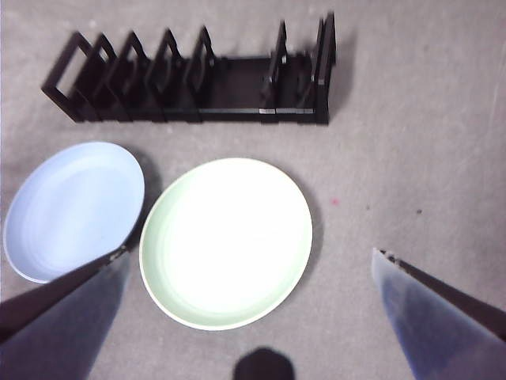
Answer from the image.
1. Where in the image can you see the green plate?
x=225, y=241
